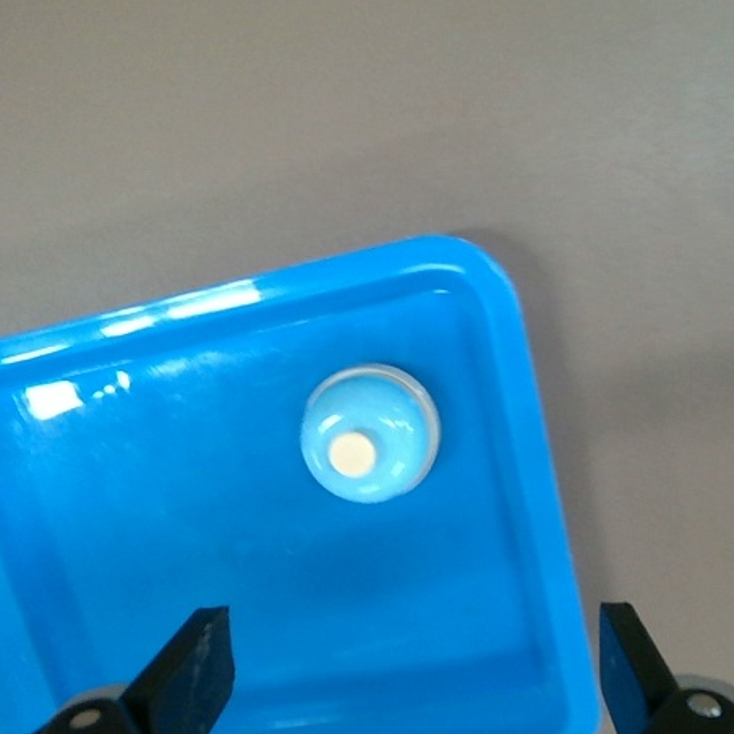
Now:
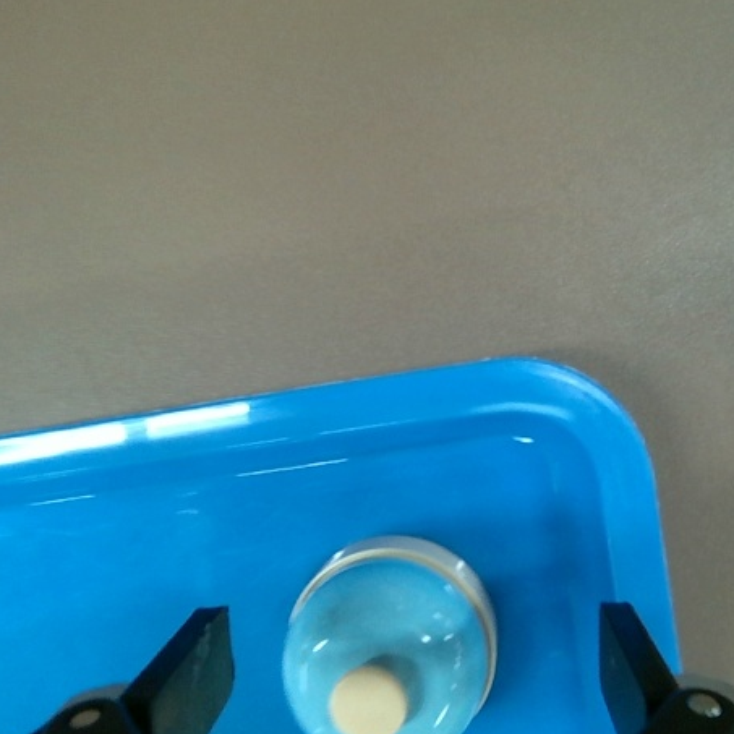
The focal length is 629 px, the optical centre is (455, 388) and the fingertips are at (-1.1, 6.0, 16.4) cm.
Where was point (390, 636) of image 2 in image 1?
[364, 418]
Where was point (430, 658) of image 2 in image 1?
[388, 431]
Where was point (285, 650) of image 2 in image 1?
[301, 430]
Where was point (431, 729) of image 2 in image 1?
[393, 476]
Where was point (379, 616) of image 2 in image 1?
[357, 406]
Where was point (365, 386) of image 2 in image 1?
[332, 260]
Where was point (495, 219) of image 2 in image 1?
[417, 141]
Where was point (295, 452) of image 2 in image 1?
[294, 313]
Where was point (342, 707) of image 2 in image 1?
[336, 455]
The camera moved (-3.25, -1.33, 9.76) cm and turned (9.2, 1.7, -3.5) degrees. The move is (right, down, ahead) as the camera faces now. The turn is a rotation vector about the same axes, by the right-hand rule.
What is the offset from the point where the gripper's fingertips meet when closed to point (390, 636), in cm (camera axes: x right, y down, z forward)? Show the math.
In image 1: (364, 418)
Lens distortion: small
With the camera's turn undone = (364, 418) rotated by (-9.2, -1.7, 3.5) degrees = (338, 515)
Parallax in y = 515 - 636 = -121 px
Pixels from centre = 515 - 388 = 127 px
Depth = (focal length × move down - pixels from centre × move ahead) / parallax = (629 × (-1.33) - 127 × 9.76) / (-121) = (-836.57 - 1239.52) / (-121) = -2076.09 / (-121) = 17.2 cm
Right of the camera = (x - centre x) × depth / focal length = (390 - 455) × 17.2 / 629 = -1.8 cm
Down from the camera = (y - centre y) × depth / focal length = (636 - 388) × 17.2 / 629 = 6.8 cm
From the fingertips = (right, down, depth) - fingertips = (-1.8, 6.8, 17.2) - (-1.1, 6.0, 16.4) = (-0.7, 0.8, 0.8) cm
Would the fingertips close on that exact spot? maybe
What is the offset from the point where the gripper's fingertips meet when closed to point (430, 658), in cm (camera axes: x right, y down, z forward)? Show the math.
In image 1: (388, 431)
Lens distortion: small
With the camera's turn undone = (388, 431) rotated by (-9.2, -1.7, 3.5) degrees = (361, 530)
Parallax in y = 530 - 658 = -128 px
Pixels from centre = 530 - 388 = 142 px
Depth = (focal length × move down - pixels from centre × move ahead) / parallax = (629 × (-1.33) - 142 × 9.76) / (-128) = (-836.57 - 1385.92) / (-128) = -2222.49 / (-128) = 17.4 cm
Right of the camera = (x - centre x) × depth / focal length = (430 - 455) × 17.4 / 629 = -0.7 cm
Down from the camera = (y - centre y) × depth / focal length = (658 - 388) × 17.4 / 629 = 7.5 cm
From the fingertips = (right, down, depth) - fingertips = (-0.7, 7.5, 17.4) - (-1.1, 6.0, 16.4) = (0.4, 1.5, 1.0) cm
Would the fingertips close on that exact spot? maybe
